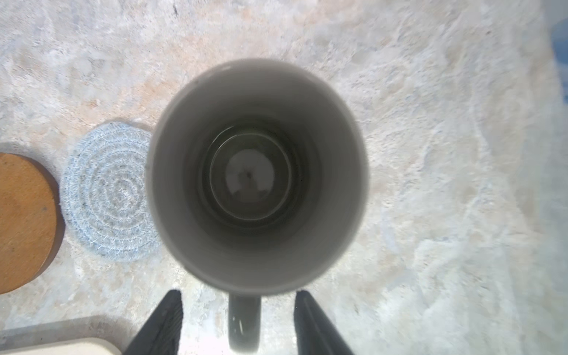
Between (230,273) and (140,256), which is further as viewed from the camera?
(140,256)

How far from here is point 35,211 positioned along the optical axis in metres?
0.169

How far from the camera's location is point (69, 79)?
0.182m

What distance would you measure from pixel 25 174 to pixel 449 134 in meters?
0.350

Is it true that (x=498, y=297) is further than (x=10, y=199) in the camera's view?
Yes

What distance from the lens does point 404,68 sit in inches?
8.90

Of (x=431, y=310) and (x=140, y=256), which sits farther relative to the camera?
(x=431, y=310)

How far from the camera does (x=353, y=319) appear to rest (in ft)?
0.722

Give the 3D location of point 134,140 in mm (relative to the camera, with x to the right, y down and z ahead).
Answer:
(-124, -29, 186)

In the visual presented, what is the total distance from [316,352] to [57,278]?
0.228m

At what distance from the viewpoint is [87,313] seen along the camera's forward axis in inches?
7.33

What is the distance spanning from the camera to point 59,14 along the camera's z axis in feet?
0.589

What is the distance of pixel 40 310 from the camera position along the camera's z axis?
18.0 centimetres

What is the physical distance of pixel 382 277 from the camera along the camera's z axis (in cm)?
22.3

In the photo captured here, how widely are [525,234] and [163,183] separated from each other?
28.0cm

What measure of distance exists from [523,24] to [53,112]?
403mm

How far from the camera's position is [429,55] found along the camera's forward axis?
22.9cm

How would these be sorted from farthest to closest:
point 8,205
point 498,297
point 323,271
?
point 498,297 → point 8,205 → point 323,271

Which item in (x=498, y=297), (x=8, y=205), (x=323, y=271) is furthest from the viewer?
(x=498, y=297)

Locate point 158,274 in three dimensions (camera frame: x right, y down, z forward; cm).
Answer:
(-10.5, 7.6, 19.6)

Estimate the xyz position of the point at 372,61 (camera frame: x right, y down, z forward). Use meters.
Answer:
(0.072, -0.093, 0.222)

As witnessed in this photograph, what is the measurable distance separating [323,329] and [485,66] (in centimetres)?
25.4

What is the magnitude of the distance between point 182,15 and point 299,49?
0.106 meters
